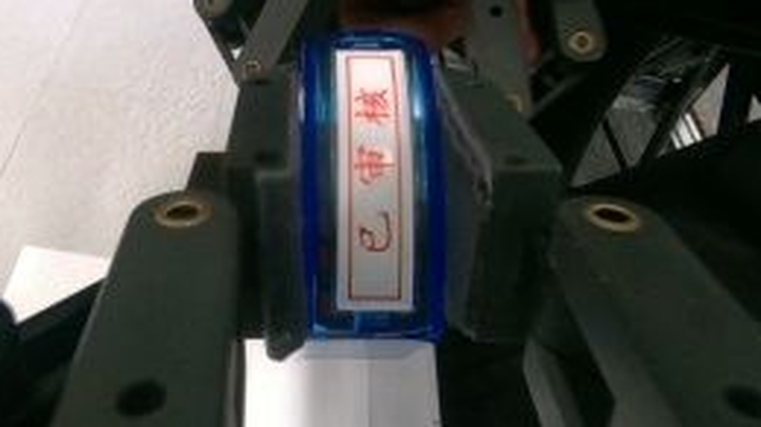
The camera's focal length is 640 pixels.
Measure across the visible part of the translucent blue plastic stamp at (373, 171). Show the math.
Actual size ≈ 4.8 cm
Opposite edges: (373, 33), (373, 334)
Size in the image = 334 - 33 = 301 px
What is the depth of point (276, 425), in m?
0.237
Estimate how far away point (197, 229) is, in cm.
7.6
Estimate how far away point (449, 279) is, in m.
0.096
